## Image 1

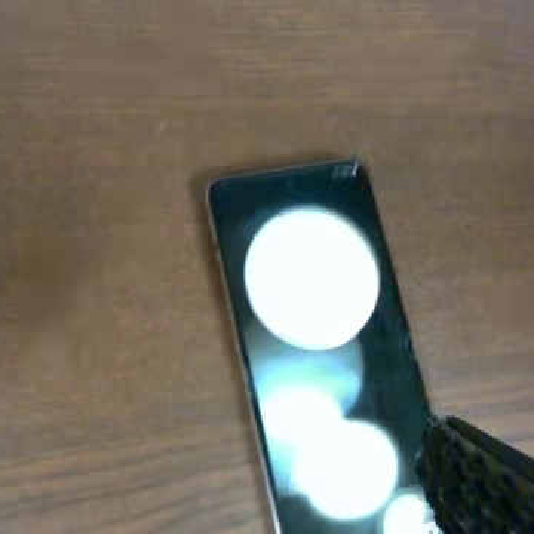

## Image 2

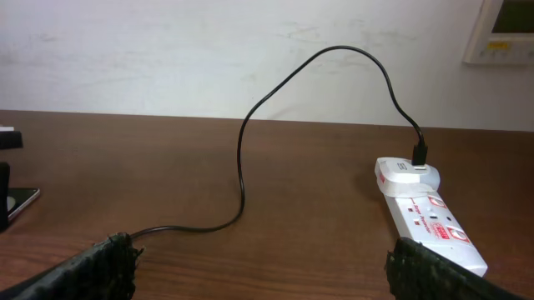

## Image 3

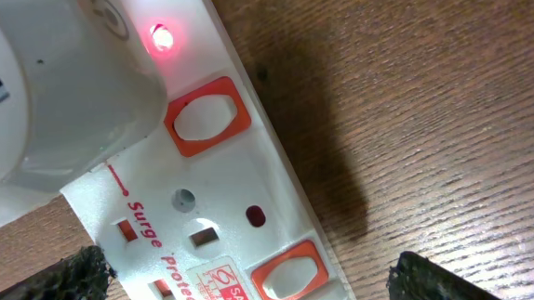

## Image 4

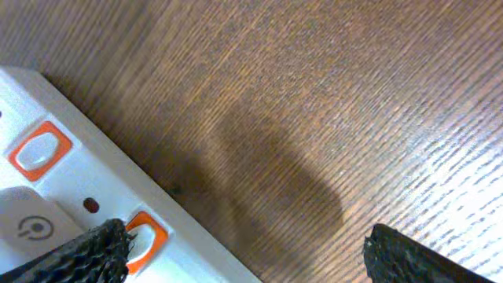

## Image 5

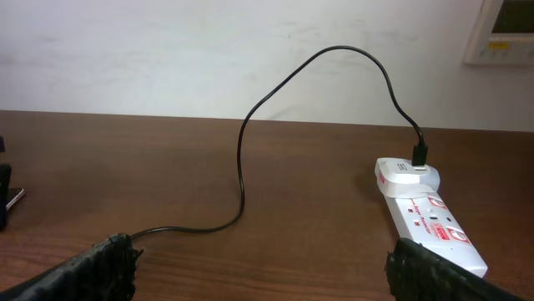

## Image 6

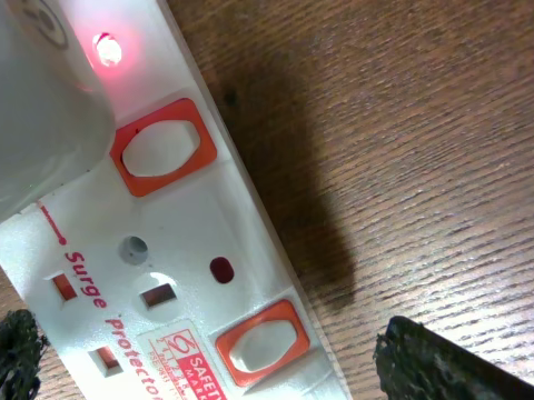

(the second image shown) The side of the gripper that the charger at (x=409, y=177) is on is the right.
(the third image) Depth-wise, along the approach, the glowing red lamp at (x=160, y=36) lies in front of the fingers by 0.4 inches.
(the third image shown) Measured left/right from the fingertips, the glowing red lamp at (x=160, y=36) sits 0.9 inches to the left.
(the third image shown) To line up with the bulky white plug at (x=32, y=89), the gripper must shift left.
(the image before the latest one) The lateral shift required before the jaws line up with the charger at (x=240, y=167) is 1.7 inches to the left.
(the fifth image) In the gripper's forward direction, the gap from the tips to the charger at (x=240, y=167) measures 12.3 inches.
